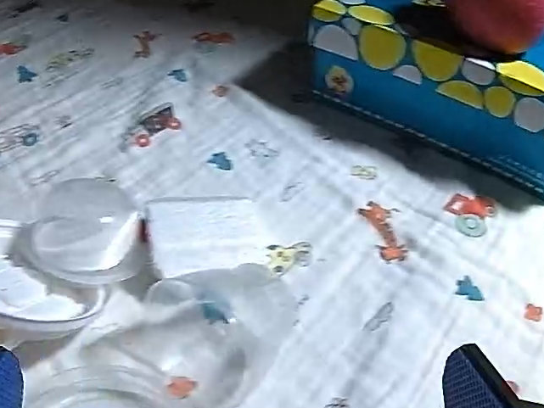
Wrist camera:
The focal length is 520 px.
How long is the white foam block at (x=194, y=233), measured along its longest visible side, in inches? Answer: 2.5in.
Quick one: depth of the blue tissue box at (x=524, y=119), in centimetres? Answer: 30.6cm.
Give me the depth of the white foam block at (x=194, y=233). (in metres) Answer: 0.276m.
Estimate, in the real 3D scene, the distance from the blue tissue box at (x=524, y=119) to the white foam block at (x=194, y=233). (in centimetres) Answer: 23.0cm.
